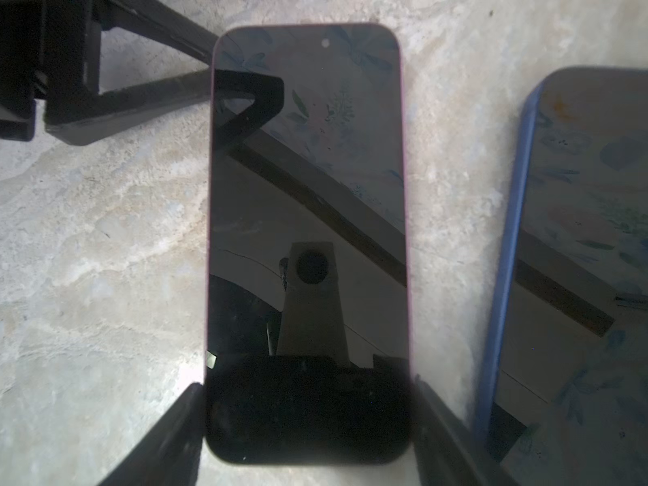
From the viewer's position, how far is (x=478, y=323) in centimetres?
10.0

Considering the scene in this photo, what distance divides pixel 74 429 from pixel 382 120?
0.180 m

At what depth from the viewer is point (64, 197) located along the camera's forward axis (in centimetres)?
12.6

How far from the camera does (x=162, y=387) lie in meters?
0.111

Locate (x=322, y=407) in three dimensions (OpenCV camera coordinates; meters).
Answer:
(-0.001, 0.051, 0.090)

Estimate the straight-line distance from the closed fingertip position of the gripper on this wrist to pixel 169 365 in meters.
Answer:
0.061

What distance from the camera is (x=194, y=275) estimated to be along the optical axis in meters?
0.114

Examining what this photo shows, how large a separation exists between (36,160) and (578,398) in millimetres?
244

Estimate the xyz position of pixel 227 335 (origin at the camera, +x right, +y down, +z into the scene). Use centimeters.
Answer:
(-3.4, 3.0, 9.2)

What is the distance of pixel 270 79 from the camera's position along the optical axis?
103 mm

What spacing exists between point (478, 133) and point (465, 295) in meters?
0.057

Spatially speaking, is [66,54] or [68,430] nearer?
[66,54]

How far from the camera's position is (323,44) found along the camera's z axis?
104 mm

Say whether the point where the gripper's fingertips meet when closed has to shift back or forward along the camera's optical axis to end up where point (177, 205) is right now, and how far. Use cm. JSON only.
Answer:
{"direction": "forward", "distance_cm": 2.4}

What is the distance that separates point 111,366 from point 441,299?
0.462 feet

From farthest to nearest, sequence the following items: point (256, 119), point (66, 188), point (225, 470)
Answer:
point (66, 188) > point (256, 119) > point (225, 470)

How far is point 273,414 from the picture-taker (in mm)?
90

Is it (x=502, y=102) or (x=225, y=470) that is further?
(x=502, y=102)

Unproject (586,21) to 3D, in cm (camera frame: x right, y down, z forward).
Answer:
(9.5, -7.5, 10.6)

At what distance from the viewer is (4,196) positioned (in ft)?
0.429

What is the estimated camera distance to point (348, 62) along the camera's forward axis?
0.103 metres

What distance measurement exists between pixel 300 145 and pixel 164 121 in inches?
2.86

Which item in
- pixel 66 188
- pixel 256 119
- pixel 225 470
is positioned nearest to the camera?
pixel 225 470

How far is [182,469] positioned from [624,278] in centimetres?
13.1

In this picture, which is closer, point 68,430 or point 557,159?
point 557,159

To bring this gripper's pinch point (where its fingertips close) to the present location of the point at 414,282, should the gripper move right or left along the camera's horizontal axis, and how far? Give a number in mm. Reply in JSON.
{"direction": "right", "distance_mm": 41}

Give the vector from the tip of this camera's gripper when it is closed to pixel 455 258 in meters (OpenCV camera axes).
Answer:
(0.055, -0.045, 0.009)
